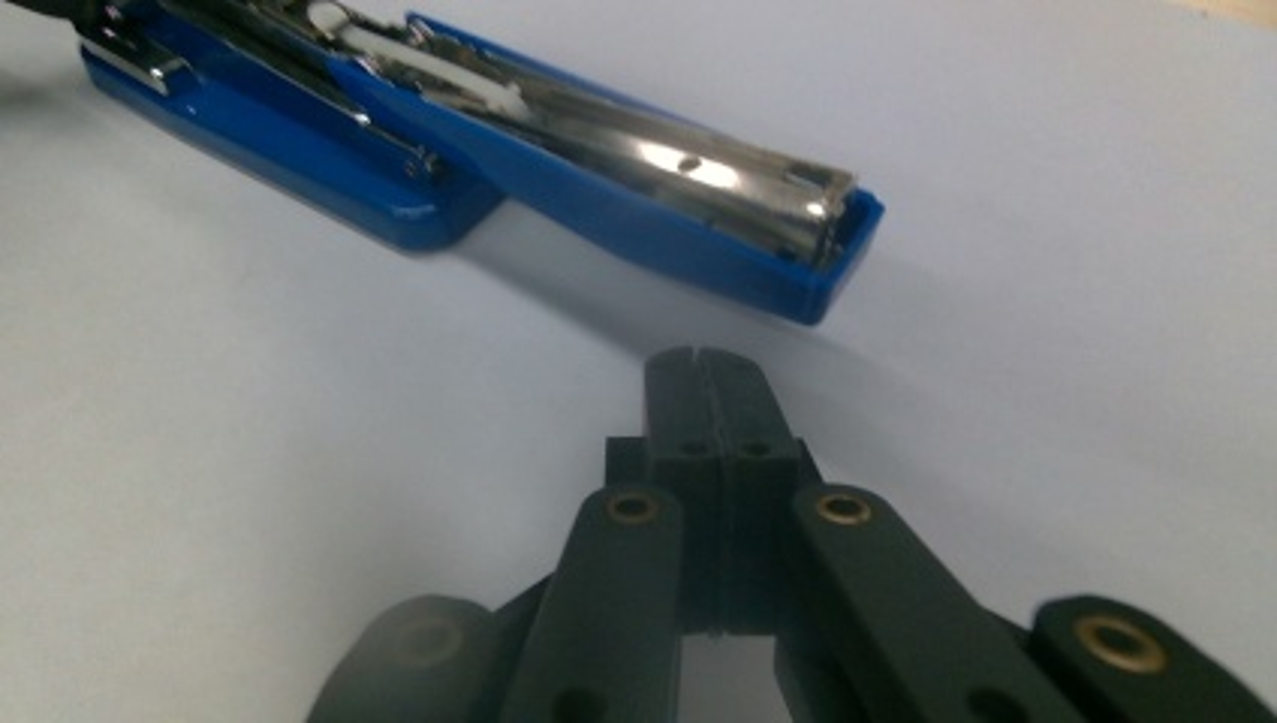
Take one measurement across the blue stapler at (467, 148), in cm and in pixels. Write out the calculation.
Actual span ≈ 4.5 cm
Opposite edges: (430, 249), (504, 48)
Apparent span = √((504 - 430)² + (249 - 48)²) = 214 px
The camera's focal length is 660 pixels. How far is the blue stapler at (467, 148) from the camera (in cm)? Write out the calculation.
Depth = focal length × actual span / apparent span = 660 × 4.5 / 214 = 13.9 cm
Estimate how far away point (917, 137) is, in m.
0.174
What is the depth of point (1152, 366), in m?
0.135
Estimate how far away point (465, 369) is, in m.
0.132
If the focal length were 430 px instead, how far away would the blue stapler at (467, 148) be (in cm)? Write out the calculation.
Depth = focal length × actual span / apparent span = 430 × 4.5 / 214 = 9.0 cm
